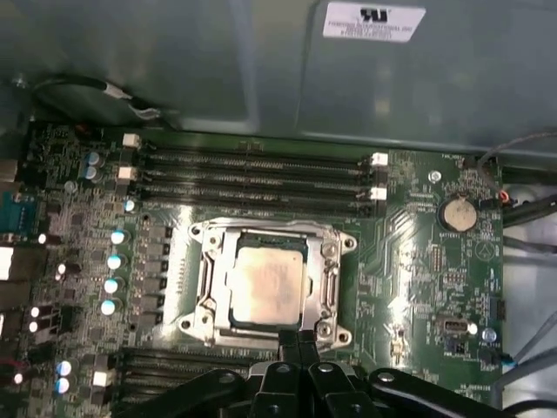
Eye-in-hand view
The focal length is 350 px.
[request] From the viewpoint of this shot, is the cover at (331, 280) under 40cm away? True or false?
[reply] True
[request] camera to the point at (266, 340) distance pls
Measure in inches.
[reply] Looks like 8in.
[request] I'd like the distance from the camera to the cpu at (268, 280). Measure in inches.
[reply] It's about 8in away.
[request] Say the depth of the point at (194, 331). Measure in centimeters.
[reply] About 20cm.
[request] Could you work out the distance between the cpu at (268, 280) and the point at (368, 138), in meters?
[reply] 0.11m
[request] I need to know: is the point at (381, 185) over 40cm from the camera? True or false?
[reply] False
